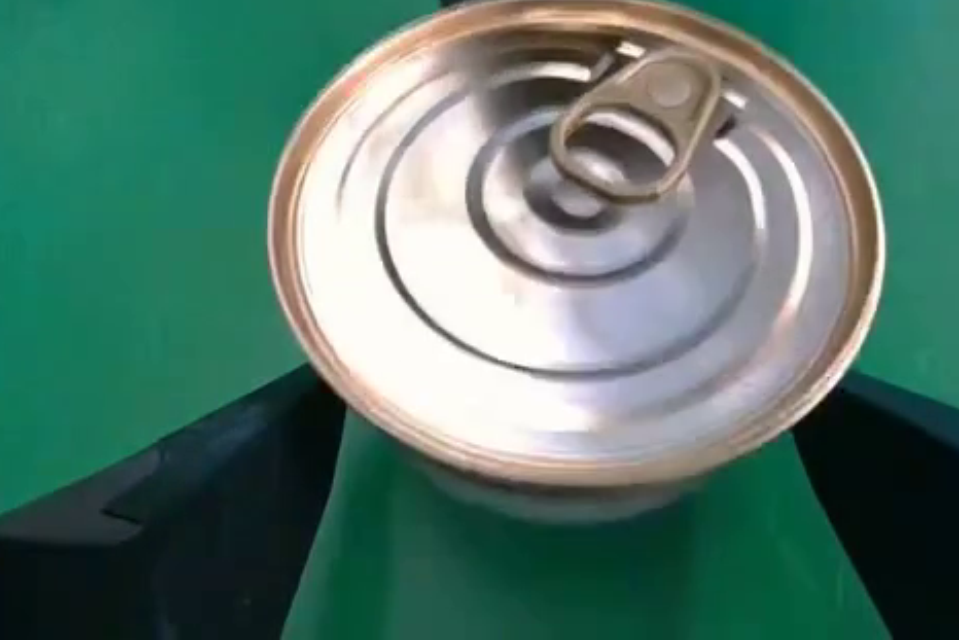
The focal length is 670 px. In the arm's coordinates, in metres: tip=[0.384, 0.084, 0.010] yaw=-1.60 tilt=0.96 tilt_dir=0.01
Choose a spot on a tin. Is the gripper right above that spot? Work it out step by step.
Tin: at (573, 227)
Where the gripper would land: (576, 386)
Error right in the picture ≈ 0.000 m
Error up in the picture ≈ 0.009 m
Picture right, in the arm's axes = (cos(yaw), sin(yaw)) = (cos(-1.60), sin(-1.60)) = (-0.029, -1.000)
Picture up, in the arm's axes = (-sin(yaw), cos(yaw)) = (1.000, -0.029)
Move = error right · picture right + error up · picture up = 0.000 · (-0.029, -1.000) + 0.009 · (1.000, -0.029) = (0.009, 0.000) m
New position = tip + move = (0.384, 0.084) + (0.009, 0.000) = (0.393, 0.084) m
Distance to move = √(0.009² + 0.000²) = 0.009 m
Lined up (within 0.02 m)? 0.009 < 0.02, so yes
